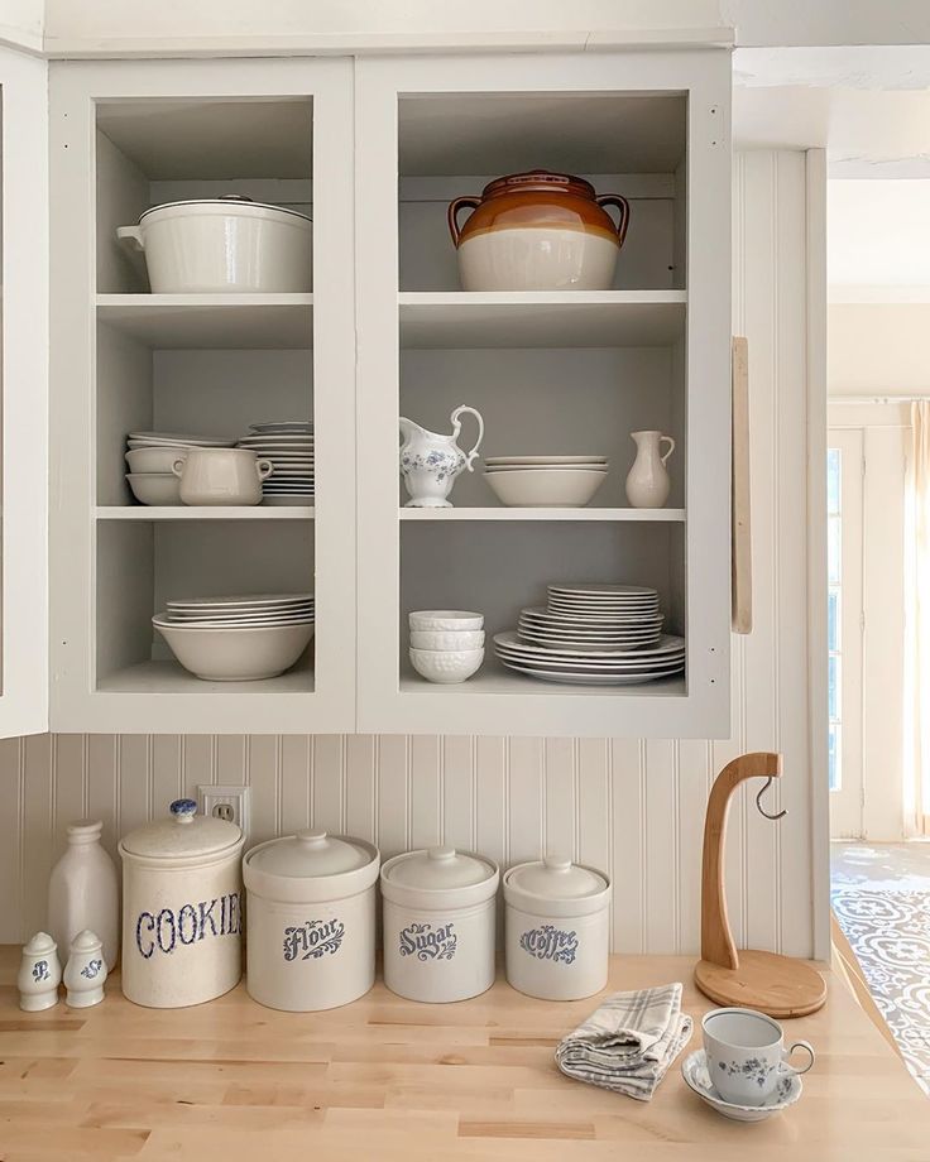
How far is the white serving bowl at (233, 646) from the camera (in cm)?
128.4
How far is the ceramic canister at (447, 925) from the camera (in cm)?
135.6
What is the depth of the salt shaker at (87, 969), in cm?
134.7
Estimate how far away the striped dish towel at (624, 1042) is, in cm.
118.2
